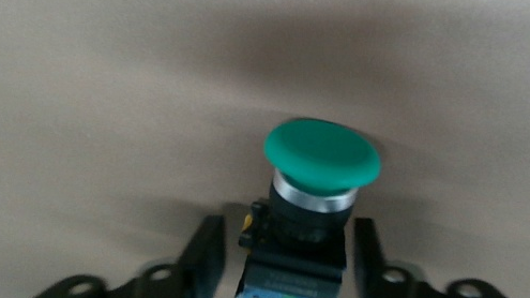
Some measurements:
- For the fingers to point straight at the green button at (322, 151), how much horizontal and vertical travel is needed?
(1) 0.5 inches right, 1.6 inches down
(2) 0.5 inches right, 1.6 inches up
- (2)
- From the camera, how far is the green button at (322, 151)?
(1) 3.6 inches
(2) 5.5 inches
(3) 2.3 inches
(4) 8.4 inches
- (2)
